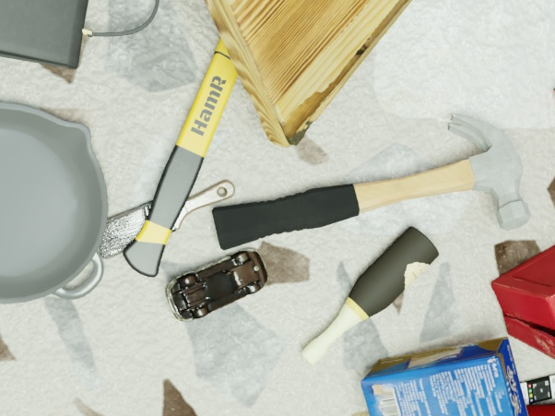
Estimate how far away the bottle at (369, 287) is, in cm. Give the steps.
Opposite edges: (428, 237), (305, 360)
Actual span ≈ 18.8 cm
Span in pixels = √((428 - 305)² + (360 - 237)²) = 174 px
Focal length ≈ 850 px
Distance from the camera = focal length × actual span / span in pixels = 850 × 18.8 / 174 = 91.8 cm
